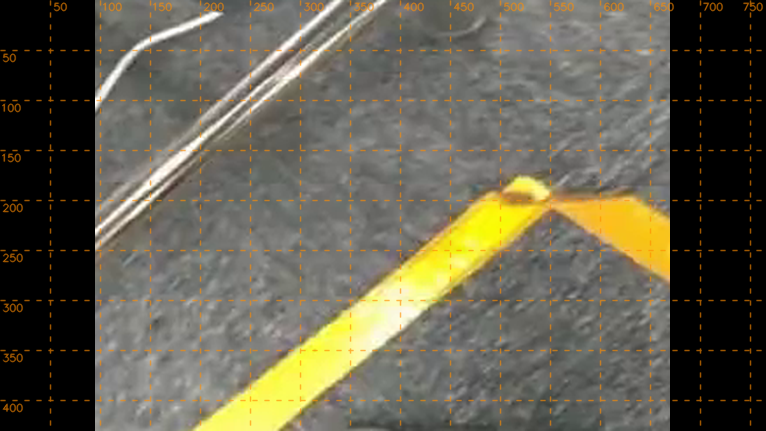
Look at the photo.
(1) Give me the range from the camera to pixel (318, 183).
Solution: About 464 millimetres
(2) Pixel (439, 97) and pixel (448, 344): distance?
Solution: About 143 millimetres
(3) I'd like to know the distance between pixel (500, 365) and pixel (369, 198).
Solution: About 122 millimetres
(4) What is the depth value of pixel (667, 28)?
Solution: About 412 millimetres
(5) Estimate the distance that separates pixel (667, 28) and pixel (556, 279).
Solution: About 153 millimetres
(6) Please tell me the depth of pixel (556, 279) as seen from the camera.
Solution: About 421 millimetres
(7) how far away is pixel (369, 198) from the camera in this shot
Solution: About 455 millimetres
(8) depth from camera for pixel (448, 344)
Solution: About 433 millimetres
